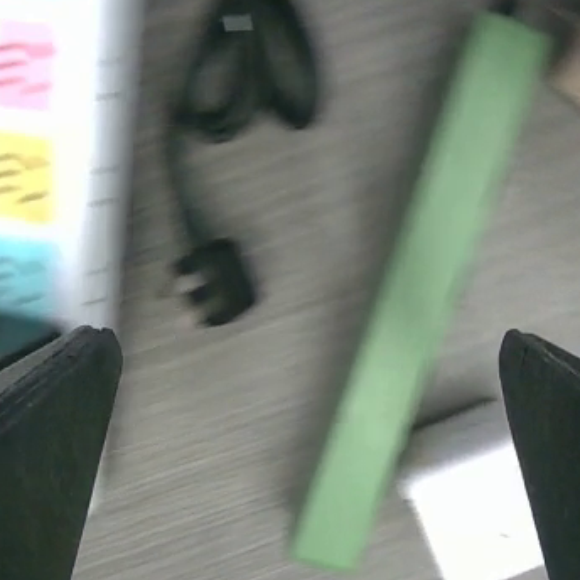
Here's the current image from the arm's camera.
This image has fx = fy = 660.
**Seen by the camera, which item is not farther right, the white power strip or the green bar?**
the white power strip

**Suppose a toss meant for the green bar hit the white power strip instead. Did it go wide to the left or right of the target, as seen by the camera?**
left

